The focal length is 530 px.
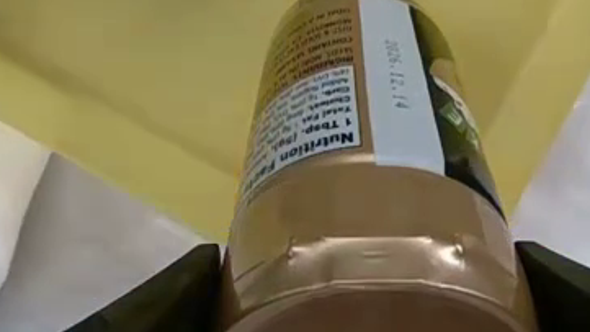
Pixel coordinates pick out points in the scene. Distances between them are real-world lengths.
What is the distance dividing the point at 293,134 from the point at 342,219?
0.084 feet

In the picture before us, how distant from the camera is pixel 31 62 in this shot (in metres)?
0.258

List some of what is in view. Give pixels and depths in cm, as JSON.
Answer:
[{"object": "tan-lidded jar", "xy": [365, 280], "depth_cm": 7.7}]

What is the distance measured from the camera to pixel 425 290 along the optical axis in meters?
0.077

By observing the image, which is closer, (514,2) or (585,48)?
(585,48)

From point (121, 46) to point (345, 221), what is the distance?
0.198m

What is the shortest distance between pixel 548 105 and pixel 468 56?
0.144ft

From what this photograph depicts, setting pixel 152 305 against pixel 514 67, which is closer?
pixel 152 305

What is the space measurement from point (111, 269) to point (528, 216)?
188 millimetres

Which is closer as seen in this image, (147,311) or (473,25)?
(147,311)

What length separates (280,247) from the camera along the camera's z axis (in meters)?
0.084

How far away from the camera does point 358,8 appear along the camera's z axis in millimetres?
134

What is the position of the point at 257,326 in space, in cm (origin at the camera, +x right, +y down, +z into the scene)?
(-0.6, 2.5, 8.2)

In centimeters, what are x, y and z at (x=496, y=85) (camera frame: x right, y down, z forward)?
(8.3, -3.3, 21.7)

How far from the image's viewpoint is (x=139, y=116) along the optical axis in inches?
9.77

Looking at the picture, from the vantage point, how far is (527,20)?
0.703 feet

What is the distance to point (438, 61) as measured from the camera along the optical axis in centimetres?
12.2

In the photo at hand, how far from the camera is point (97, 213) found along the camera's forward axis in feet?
0.836
